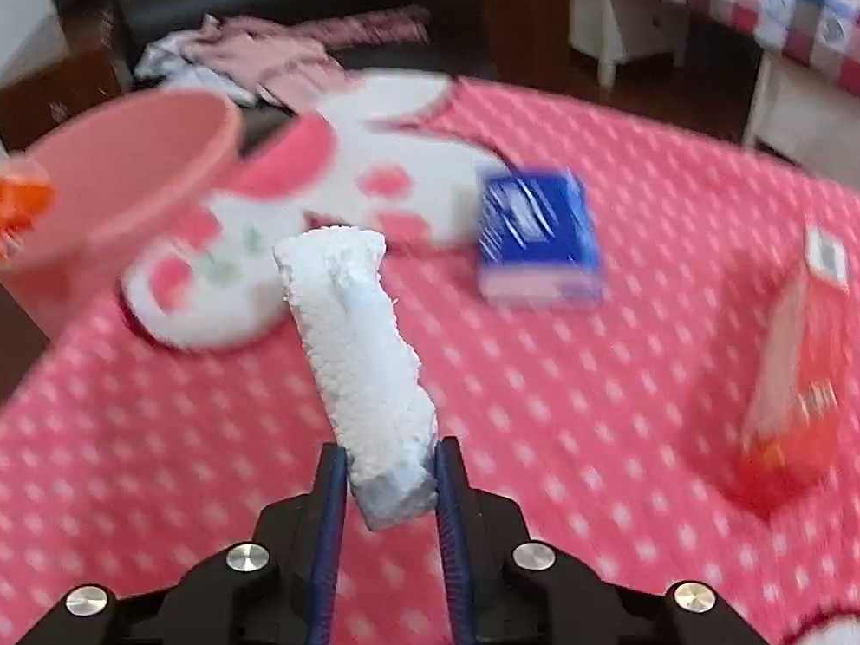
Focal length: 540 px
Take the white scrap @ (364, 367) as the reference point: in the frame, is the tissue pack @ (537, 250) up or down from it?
Up

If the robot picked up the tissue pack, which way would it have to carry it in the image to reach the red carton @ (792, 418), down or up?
Down

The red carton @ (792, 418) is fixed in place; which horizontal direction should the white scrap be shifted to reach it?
Right

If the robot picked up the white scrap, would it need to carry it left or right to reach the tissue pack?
Right

